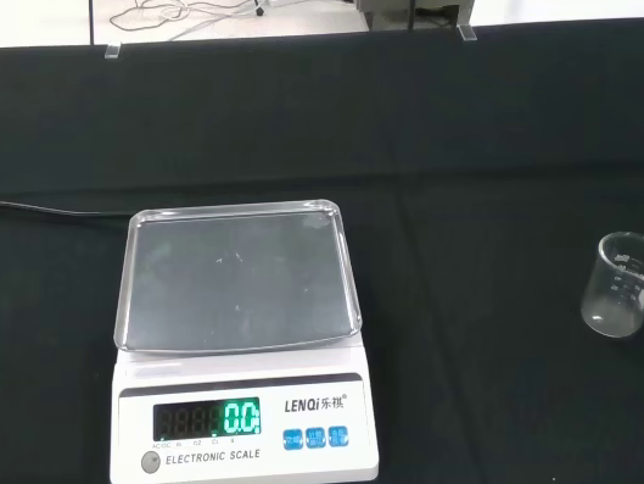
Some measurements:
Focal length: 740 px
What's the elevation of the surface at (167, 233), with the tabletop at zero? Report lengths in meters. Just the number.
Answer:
0.070
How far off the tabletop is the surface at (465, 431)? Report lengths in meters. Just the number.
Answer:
0.000
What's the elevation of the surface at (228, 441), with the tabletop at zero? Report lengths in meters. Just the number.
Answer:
0.031
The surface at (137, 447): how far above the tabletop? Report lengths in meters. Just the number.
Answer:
0.031
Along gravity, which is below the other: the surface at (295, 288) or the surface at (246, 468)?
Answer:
surface at (246, 468)
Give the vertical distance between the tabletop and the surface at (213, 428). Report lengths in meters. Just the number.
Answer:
0.035
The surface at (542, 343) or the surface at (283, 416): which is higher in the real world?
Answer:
surface at (283, 416)
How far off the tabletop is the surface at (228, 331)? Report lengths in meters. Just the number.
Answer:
0.067
